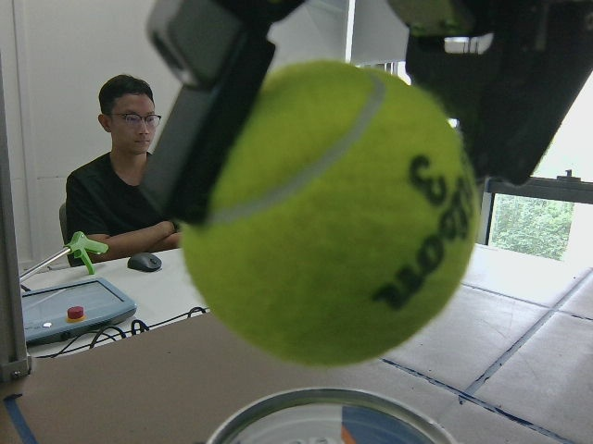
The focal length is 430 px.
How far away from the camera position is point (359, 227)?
5.05 inches

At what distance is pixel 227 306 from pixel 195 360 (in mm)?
470

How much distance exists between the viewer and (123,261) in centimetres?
132.3

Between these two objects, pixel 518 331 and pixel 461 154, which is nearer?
pixel 461 154

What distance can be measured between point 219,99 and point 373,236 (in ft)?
0.20

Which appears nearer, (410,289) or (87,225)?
(410,289)

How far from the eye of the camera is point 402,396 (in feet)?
1.70

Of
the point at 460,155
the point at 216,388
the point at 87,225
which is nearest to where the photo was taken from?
the point at 460,155

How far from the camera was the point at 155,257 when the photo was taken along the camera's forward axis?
1278 mm

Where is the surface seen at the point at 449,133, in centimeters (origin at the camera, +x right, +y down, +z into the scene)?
(5.0, -3.0, 14.2)

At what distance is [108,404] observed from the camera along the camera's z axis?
1.558 ft

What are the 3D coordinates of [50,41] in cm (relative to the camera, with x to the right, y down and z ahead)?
(-127.4, -95.0, 221.7)

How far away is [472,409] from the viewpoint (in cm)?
49.8

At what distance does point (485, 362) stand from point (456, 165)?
0.56 metres

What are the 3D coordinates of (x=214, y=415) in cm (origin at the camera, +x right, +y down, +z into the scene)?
(-8.9, 20.7, 46.6)

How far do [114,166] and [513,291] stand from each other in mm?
1356

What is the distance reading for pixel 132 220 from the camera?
157.9 centimetres

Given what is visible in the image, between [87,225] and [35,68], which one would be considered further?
[35,68]

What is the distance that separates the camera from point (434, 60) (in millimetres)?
189

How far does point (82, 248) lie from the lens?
1.16 m

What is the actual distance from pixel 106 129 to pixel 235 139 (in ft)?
5.23

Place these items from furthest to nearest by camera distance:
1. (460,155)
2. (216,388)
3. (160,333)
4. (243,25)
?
(160,333) → (216,388) → (460,155) → (243,25)

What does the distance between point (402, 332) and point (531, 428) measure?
1.409ft
